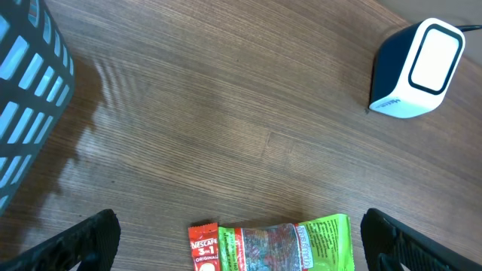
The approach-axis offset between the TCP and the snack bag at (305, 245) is 13 cm.
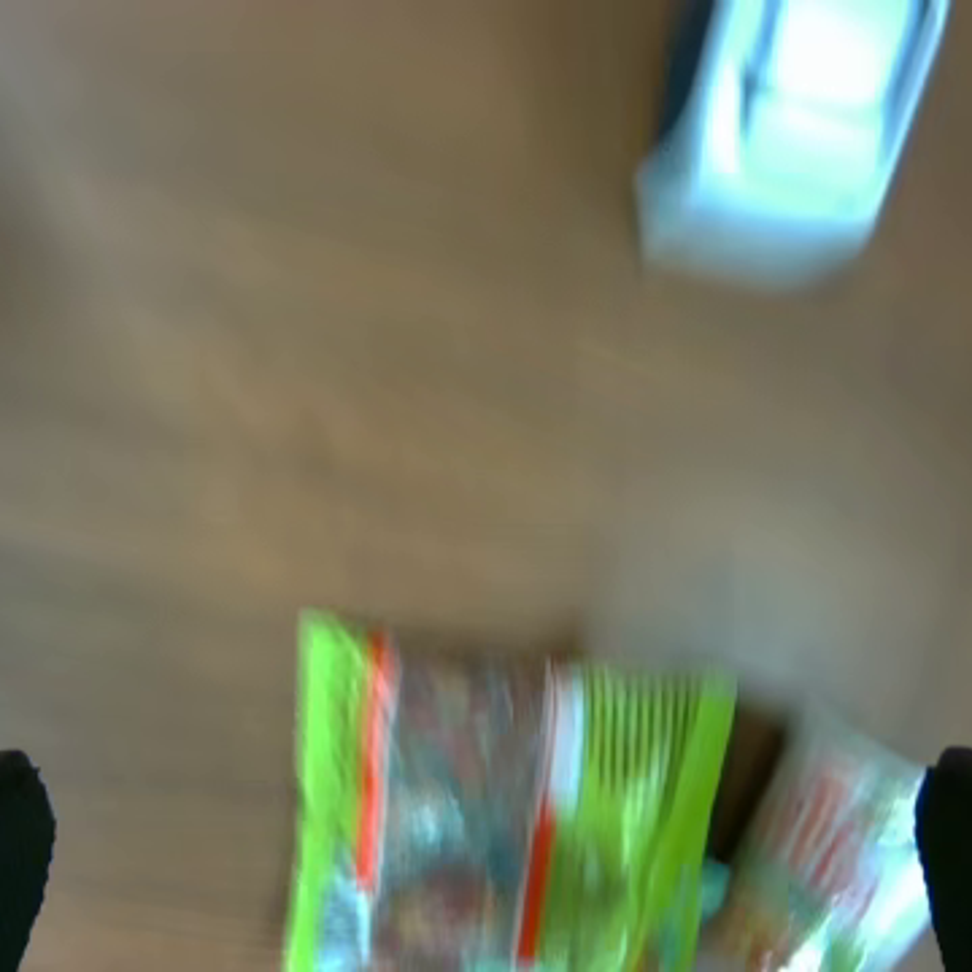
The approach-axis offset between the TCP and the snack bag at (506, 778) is 20 cm.
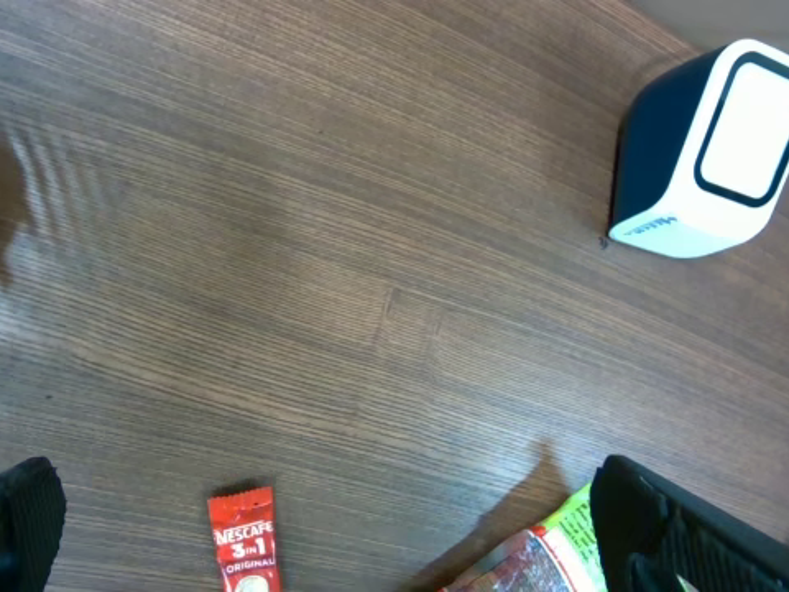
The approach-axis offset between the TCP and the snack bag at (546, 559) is 16 cm.
